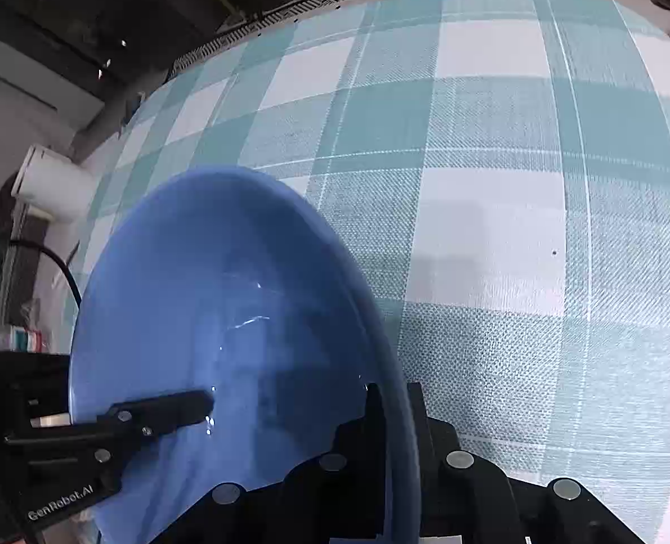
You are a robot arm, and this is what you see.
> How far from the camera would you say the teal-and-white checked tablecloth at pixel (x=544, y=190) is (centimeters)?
14.5 cm
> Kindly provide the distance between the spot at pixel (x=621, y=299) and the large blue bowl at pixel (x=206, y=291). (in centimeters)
18.9 cm
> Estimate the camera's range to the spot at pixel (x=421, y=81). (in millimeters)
198 mm
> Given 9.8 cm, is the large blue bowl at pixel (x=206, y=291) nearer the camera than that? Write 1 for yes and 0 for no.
0
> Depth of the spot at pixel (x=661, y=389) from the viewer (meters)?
0.093 m
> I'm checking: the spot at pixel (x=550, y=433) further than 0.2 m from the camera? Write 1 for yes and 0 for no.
0
